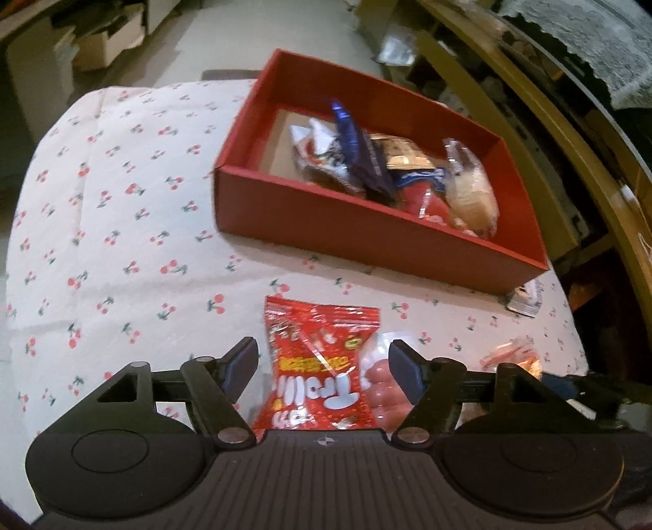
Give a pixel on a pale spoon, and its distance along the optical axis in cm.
I can't find the pale spoon in this picture.
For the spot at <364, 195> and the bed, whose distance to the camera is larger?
I don't see the bed anywhere in the frame.
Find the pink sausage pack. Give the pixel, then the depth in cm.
<380, 385>, 19.1 cm
